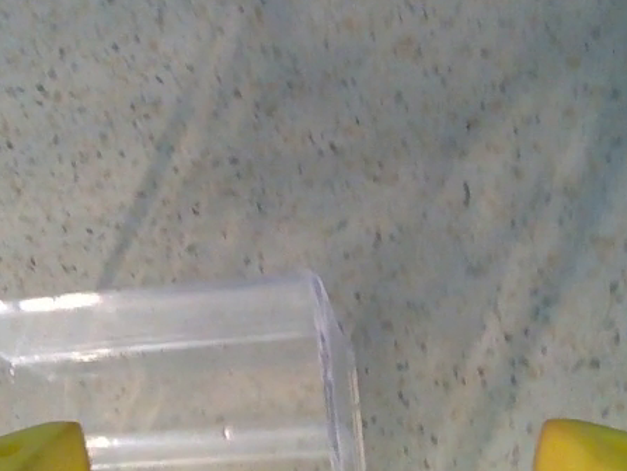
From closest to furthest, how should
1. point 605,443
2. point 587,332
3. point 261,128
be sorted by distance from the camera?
point 605,443, point 587,332, point 261,128

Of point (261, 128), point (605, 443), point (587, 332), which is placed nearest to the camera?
point (605, 443)

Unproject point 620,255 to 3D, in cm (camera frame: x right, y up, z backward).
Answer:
(9.7, -0.6, -17.3)

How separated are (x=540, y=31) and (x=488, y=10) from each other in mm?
19

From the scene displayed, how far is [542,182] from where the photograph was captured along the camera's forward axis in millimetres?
179

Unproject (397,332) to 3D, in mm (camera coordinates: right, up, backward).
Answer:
(27, -32, -178)

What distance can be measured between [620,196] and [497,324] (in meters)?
0.057

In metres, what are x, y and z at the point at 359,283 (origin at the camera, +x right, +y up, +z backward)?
(0.015, -0.016, -0.182)

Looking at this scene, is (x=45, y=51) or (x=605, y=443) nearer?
(x=605, y=443)

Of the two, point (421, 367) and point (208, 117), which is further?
point (208, 117)

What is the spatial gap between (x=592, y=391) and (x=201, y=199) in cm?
14.1

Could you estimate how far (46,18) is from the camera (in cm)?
20.9

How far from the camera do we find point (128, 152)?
7.78 inches

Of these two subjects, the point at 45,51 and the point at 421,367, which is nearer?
the point at 421,367

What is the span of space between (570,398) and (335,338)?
75 millimetres

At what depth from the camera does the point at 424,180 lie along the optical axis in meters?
0.184

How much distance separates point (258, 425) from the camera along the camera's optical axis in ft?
0.587

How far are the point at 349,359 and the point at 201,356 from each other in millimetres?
50

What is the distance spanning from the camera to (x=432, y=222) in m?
0.182

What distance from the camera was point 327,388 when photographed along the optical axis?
7.00 inches

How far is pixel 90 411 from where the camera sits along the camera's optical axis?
186 millimetres

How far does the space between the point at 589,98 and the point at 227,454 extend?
0.547ft

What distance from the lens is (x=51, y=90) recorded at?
20.5cm
